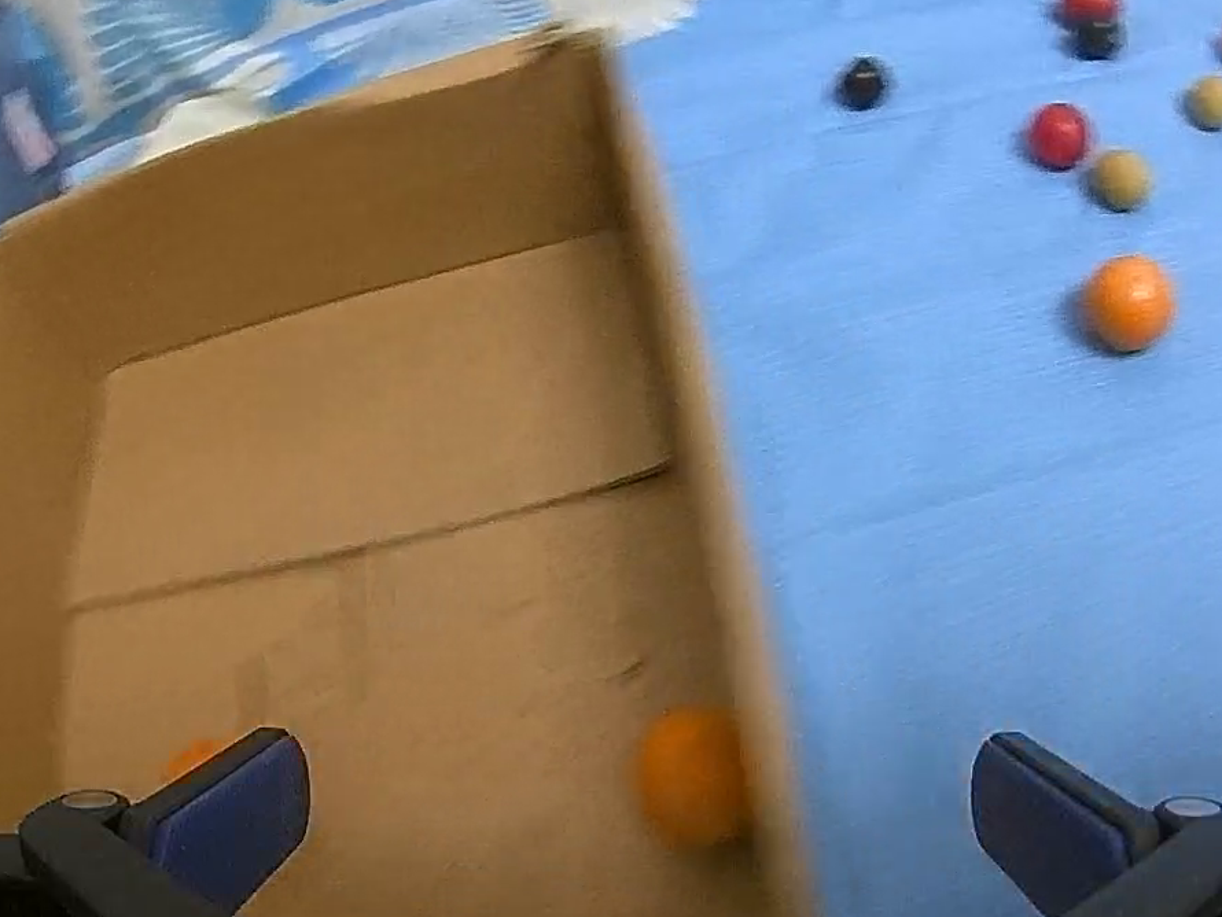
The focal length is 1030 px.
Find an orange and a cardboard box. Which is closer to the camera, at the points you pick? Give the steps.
Orange: at (692, 787), depth ≈ 27.4 cm
Cardboard box: at (327, 427), depth ≈ 40.7 cm
Comparison: 27.4 < 40.7
Closer to the camera: orange
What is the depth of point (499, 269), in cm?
43.3
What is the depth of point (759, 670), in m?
0.214
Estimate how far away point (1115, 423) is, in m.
0.369
